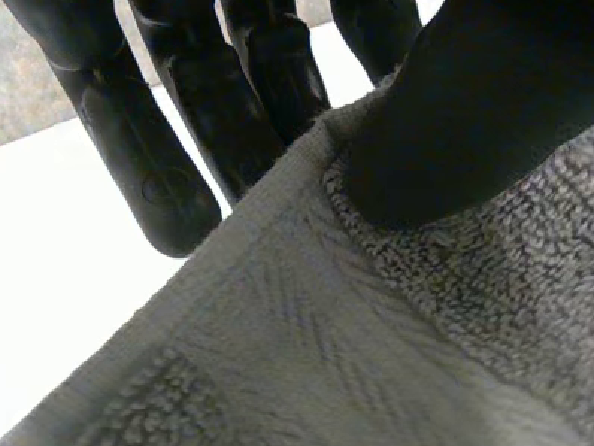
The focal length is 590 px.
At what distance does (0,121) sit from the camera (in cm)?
65.3

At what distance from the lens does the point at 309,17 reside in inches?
27.88

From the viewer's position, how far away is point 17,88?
64.6cm

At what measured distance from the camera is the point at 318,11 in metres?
0.710
